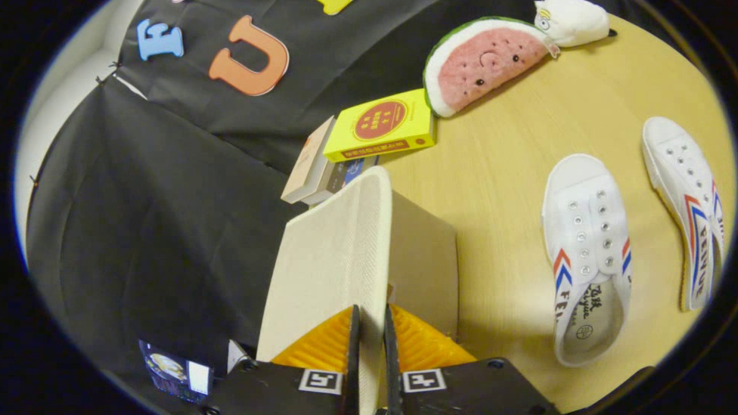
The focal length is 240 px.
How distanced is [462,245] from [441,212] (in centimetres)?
7.4

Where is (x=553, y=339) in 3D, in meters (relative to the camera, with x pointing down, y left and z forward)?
(0.156, -0.182, 0.152)

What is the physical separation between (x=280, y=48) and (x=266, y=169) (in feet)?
2.041

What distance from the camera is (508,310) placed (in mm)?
212

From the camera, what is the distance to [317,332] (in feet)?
0.360

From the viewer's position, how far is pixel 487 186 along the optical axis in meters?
0.316

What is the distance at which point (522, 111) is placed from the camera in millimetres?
314

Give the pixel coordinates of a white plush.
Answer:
(572, 20)

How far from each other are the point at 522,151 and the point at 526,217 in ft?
0.382

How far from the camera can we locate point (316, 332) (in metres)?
0.109

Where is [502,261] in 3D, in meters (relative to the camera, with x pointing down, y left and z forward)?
(0.074, -0.155, 0.249)

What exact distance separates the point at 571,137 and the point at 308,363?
375 mm

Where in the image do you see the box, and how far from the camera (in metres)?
(428, 254), 0.241 metres

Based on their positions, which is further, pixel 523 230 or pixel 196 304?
pixel 196 304

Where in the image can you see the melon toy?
(485,62)

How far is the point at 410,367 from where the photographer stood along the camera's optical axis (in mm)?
76

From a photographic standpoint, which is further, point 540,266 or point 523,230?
point 523,230

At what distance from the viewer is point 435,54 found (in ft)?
1.135

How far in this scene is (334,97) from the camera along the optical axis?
0.744 meters

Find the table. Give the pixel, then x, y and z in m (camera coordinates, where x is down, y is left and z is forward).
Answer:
(515, 147), at (-0.099, -0.214, 0.301)

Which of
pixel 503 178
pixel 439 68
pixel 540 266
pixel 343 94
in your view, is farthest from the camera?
pixel 343 94
